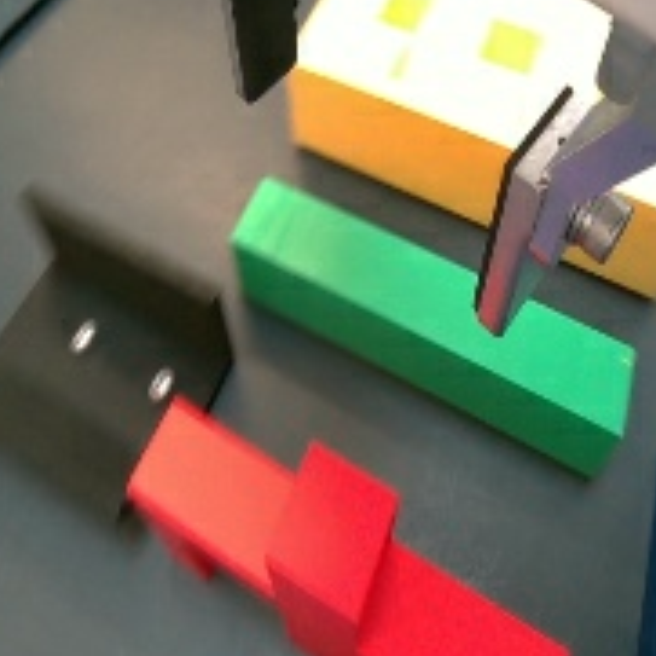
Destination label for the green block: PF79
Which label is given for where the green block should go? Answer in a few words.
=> Label PF79
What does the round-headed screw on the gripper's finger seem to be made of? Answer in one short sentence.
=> It seems to be made of metal.
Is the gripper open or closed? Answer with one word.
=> Open
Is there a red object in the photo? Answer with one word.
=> Yes
Depth to the spot near 487,81, please.
=> About 314 mm.
the spot at 501,588 or the spot at 23,302 nearer to camera
=> It's the spot at 501,588.
whats closer to the camera the spot at 255,114 or the spot near 92,353
=> The spot near 92,353 sits closer.
How far off is the spot near 92,353 from the spot at 193,440?
=> approx 116 mm
